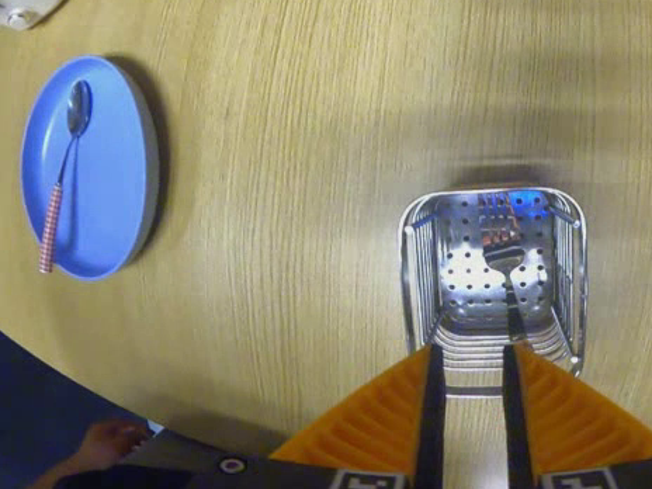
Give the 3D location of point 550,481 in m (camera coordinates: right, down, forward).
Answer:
(0.035, 0.052, 0.067)

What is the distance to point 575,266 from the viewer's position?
0.239m

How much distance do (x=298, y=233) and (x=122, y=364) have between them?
11.43 inches

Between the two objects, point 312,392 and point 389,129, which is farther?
point 312,392

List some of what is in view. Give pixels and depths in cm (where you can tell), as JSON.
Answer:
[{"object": "blue plate", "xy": [115, 183], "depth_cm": 37.4}, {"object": "wire cutlery holder", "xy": [426, 277]}, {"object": "fork", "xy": [506, 270], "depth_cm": 25.9}]

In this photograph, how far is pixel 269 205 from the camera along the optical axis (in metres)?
0.326

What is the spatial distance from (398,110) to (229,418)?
33.8 cm

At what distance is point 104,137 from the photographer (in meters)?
0.372

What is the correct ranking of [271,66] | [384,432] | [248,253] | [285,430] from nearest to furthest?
[384,432] < [271,66] < [248,253] < [285,430]

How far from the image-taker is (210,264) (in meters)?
0.360

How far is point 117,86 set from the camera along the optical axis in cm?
35.3

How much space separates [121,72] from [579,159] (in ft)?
1.149

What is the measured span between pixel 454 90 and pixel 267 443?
0.371 metres

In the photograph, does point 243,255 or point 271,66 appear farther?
point 243,255

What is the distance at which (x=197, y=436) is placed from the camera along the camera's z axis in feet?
1.398

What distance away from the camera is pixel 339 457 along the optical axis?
9.4cm

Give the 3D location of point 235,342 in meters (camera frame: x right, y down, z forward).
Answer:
(-0.078, 0.092, 0.369)

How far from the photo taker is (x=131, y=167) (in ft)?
1.185
